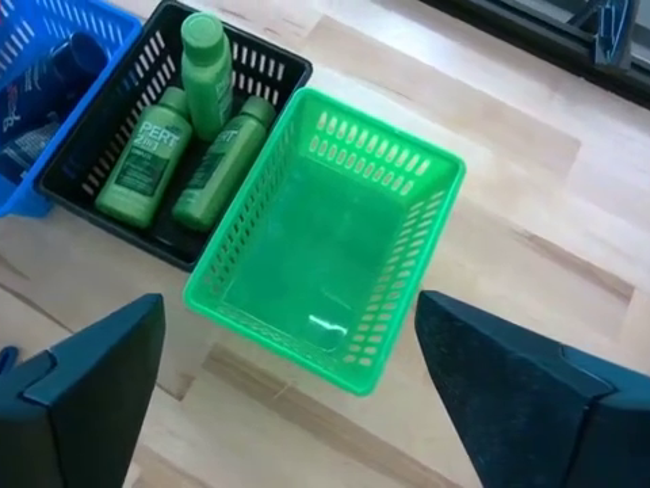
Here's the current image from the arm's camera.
left or right for the green tray at <329, 258> -> Right.
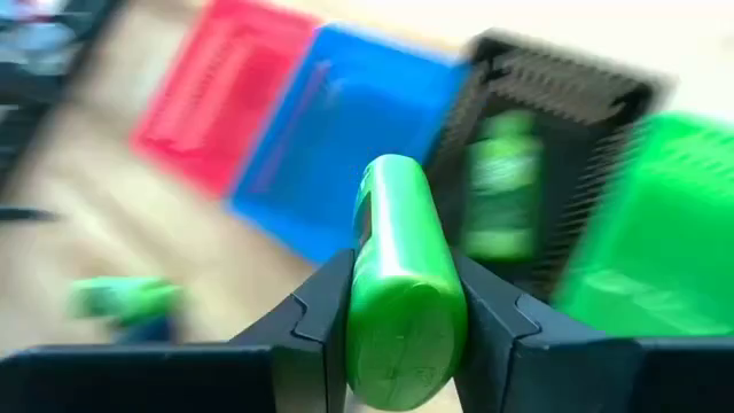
left or right for the black tray at <539, 92> -> Right.
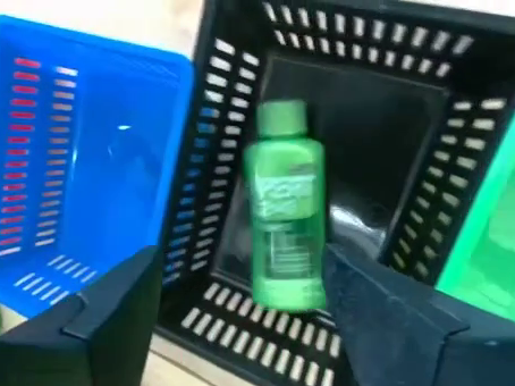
left or right for the little bottle -> Right.
